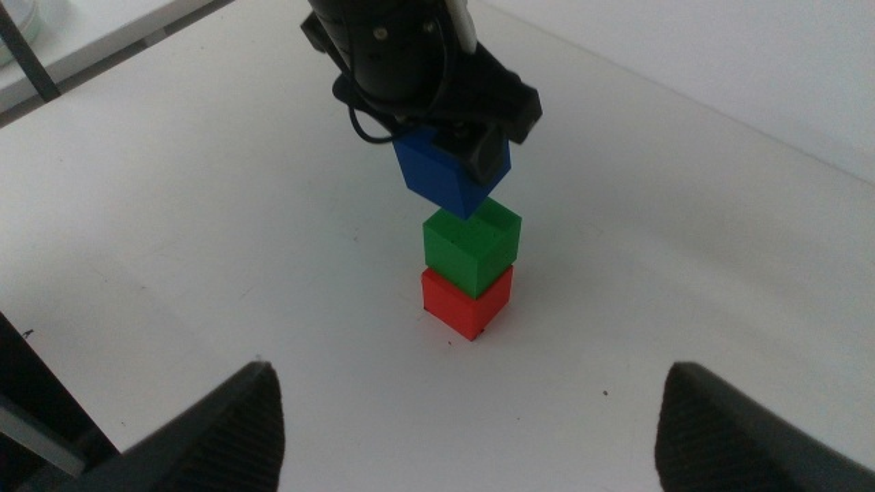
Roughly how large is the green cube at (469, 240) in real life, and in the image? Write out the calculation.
Actual size: about 6.6 cm
Opposite edges: (443, 277), (497, 204)
Apparent size = sqrt((497 - 443)^2 + (277 - 204)^2) = 91 px
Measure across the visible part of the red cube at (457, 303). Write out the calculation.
Actual size: about 6.4 cm
Opposite edges: (423, 304), (505, 302)
Apparent size = sqrt((505 - 423)^2 + (304 - 302)^2) = 82 px
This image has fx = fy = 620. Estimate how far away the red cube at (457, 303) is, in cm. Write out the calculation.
Distance = focal length * actual size / apparent size = 620 * 6.4 / 82 = 48.4 cm
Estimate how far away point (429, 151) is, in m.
0.353
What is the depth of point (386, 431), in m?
0.436
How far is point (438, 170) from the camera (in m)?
0.355
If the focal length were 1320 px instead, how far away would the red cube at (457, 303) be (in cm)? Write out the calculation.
Distance = focal length * actual size / apparent size = 1320 * 6.4 / 82 = 103.0 cm
